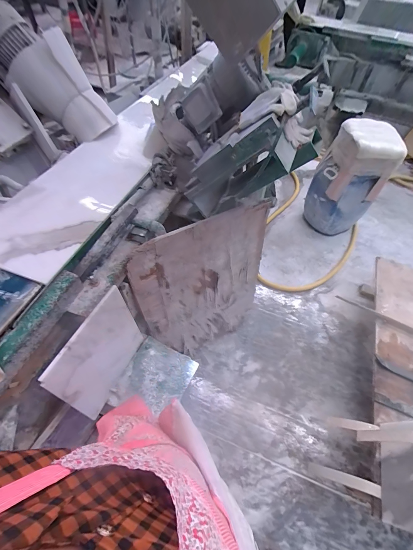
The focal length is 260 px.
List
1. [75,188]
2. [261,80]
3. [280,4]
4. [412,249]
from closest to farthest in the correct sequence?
[280,4], [261,80], [75,188], [412,249]

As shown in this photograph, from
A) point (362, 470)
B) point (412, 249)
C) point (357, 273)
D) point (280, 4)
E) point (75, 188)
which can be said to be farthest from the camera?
point (412, 249)

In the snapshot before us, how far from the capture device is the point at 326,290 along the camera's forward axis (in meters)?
1.647

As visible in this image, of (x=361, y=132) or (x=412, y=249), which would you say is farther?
(x=412, y=249)

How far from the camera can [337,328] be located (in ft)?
4.926

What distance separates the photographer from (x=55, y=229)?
78.9 cm

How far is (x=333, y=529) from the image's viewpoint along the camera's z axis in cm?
93.2

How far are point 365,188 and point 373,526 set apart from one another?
1726 millimetres

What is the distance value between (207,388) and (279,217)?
1.414 m

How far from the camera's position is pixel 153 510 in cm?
23.7

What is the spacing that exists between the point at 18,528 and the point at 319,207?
1965 mm

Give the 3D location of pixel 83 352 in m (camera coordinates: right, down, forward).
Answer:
(-0.327, 0.211, 0.698)

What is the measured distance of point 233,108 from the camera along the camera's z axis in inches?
34.62

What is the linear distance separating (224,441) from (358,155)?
1.648 m

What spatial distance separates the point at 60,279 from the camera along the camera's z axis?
68.7 cm

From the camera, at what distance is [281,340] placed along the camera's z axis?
1434mm

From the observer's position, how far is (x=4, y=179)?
36.21 inches

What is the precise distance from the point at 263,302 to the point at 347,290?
0.551m

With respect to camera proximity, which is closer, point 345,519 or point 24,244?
point 24,244

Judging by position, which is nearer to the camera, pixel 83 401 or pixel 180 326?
pixel 83 401

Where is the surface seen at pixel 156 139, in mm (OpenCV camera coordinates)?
(-181, -493, 1010)

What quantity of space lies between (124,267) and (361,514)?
1299mm

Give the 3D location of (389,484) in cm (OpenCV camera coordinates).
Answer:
(61.7, 70.7, 81.4)
